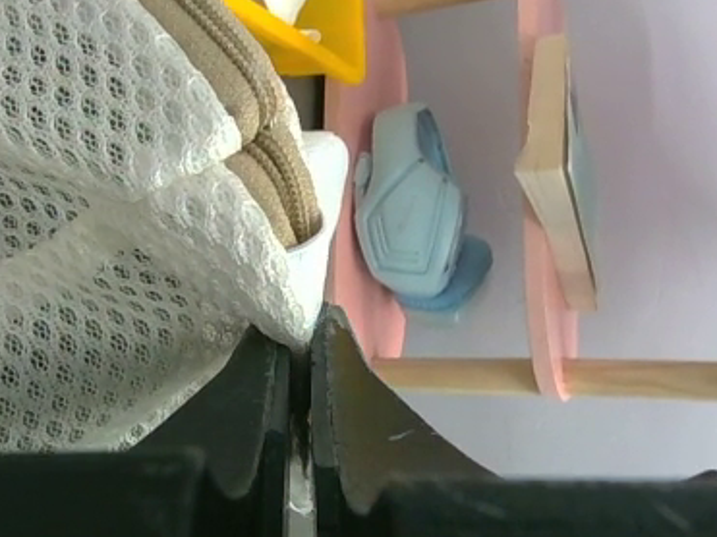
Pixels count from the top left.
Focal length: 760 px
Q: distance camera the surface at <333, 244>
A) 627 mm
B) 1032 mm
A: A) 627 mm
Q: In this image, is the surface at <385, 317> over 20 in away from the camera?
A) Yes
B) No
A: A) Yes
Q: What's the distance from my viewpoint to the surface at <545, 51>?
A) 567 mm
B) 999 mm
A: A) 567 mm
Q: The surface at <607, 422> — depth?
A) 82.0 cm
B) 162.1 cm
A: A) 82.0 cm
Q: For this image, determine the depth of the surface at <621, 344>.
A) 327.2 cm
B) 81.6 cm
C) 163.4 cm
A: B) 81.6 cm
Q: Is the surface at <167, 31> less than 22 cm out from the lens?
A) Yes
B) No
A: A) Yes
